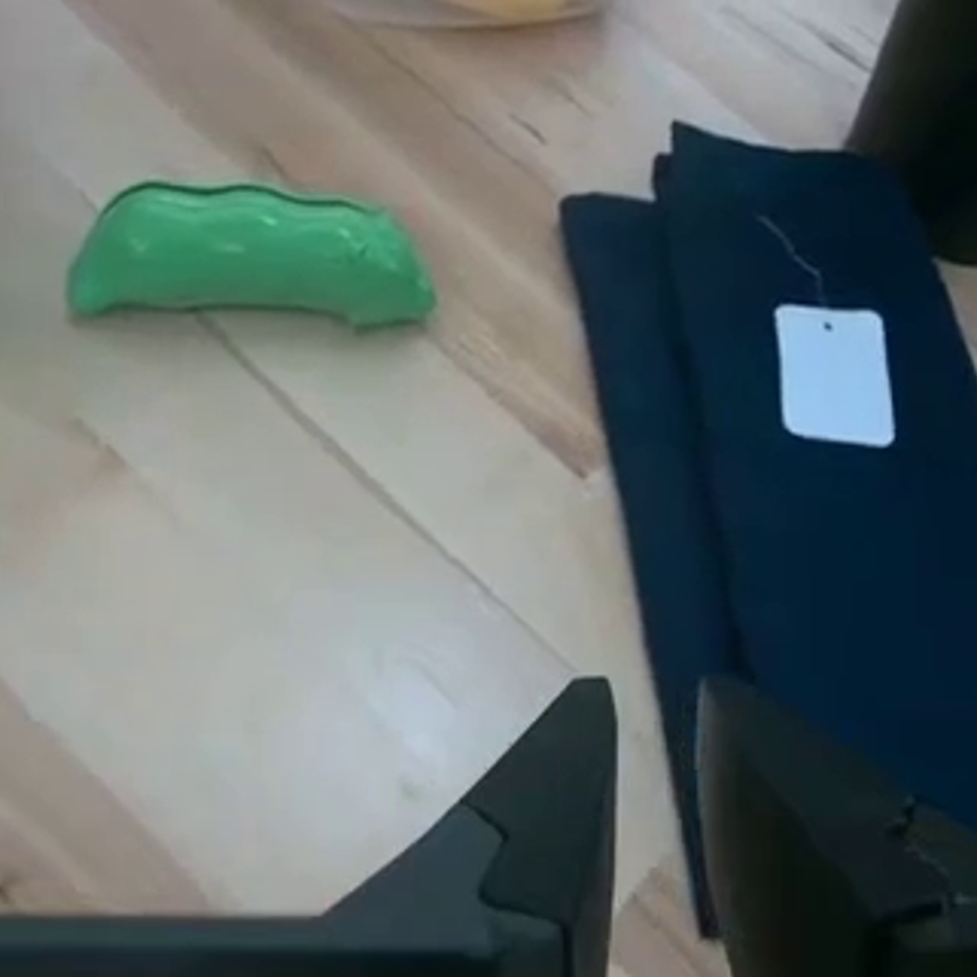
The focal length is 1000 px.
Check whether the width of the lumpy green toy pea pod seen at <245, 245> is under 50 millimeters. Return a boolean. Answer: true
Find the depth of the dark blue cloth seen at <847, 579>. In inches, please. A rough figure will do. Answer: 11 inches or so.
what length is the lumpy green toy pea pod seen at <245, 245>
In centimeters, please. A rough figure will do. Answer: Looks like 9 centimeters.
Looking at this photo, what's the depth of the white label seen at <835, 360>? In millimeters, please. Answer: It's about 310 millimeters away.
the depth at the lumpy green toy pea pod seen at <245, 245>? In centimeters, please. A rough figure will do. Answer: Approximately 25 centimeters.
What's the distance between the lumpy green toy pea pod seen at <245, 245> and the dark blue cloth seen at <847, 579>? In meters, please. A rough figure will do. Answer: Close to 0.18 meters.
